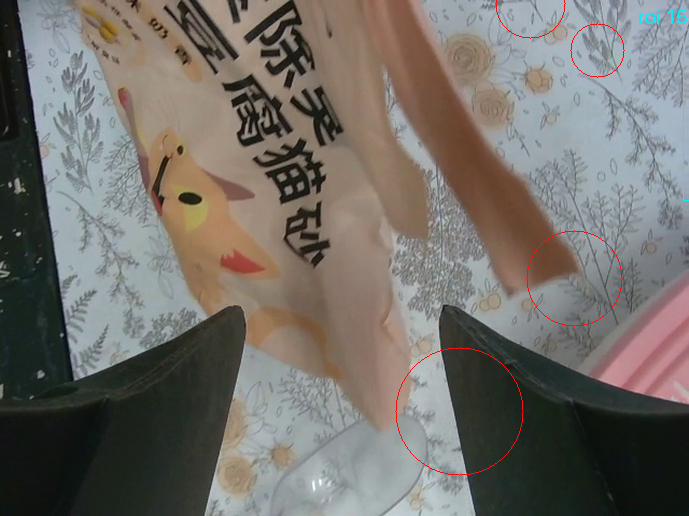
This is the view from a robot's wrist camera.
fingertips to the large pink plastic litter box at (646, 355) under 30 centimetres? Yes.
